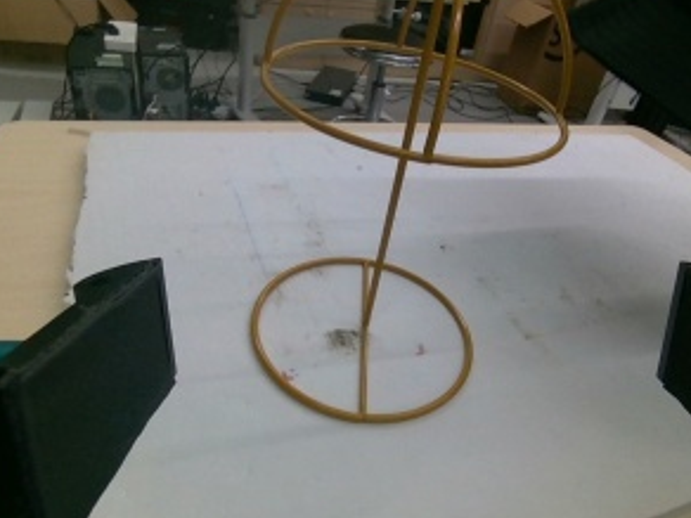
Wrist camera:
point x=252, y=57 camera depth:
77.6 inches.
point x=424, y=273 distance from lens:
17.0 inches.
further back: point x=557, y=211 or point x=337, y=98:
Point x=337, y=98.
point-to-point distance point x=424, y=273–point x=424, y=287:
0.8 inches.
